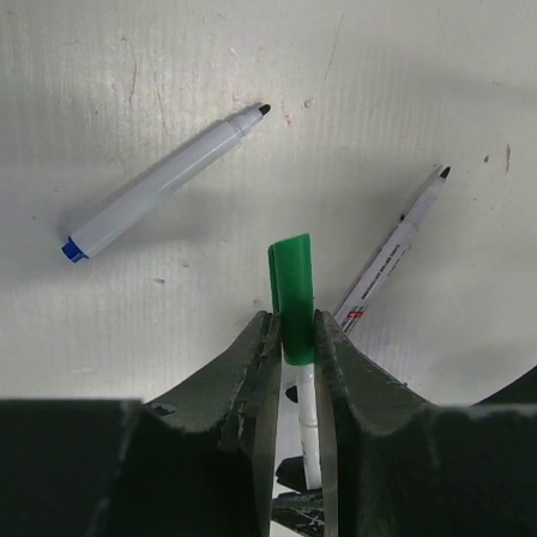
Query: What is the maximum extent of the fat white pen at (152, 189)?
(A) 8.4 centimetres
(B) 5.3 centimetres
(C) 13.4 centimetres
Result: (A)
Query: Which one's further back, the worktop or the thin pen at (398, 248)?
(A) the worktop
(B) the thin pen
Result: (B)
Query: Could you tell me the width of the fat white pen at (152, 189)? Answer in centimeters.
Result: 1.0 centimetres.
Query: Which is farther from the spot the photo was taken from, the dark green pen cap or the fat white pen at (152, 189)?
(A) the dark green pen cap
(B) the fat white pen
Result: (B)
